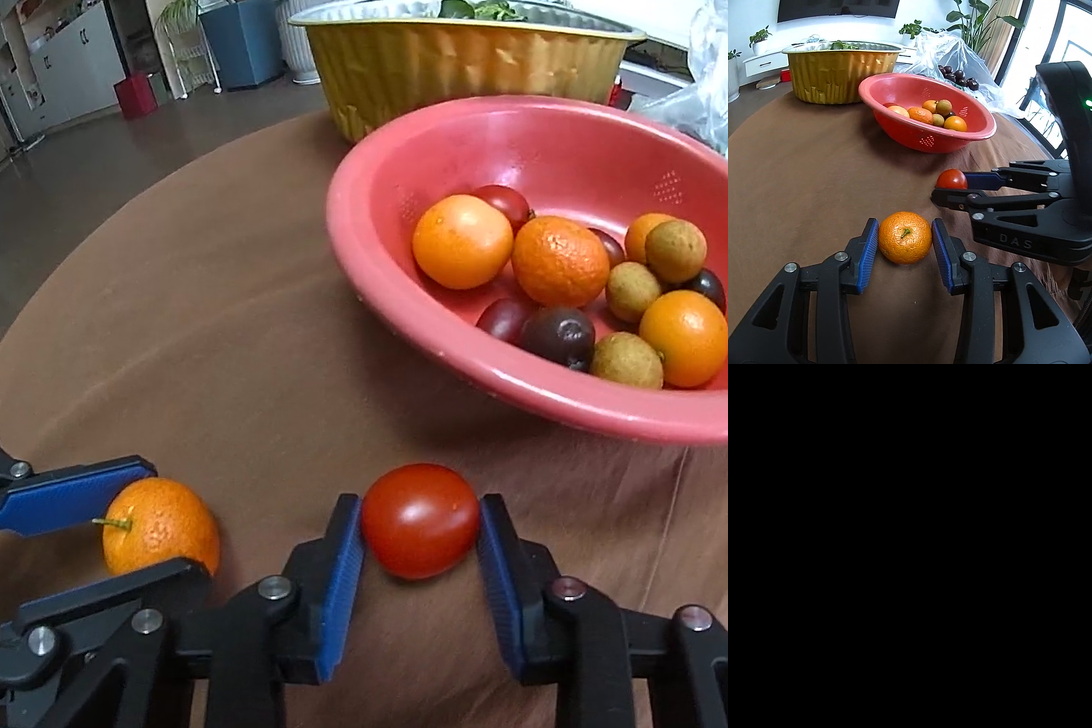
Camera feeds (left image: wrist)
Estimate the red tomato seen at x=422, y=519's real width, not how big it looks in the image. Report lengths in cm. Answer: 3.1 centimeters wide.
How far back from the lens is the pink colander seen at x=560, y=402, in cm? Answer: Depth: 8.5 centimeters.
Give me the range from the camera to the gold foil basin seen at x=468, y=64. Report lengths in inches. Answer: 6.7 inches or so.
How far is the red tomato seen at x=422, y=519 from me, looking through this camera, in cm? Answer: Approximately 10.4 centimeters.
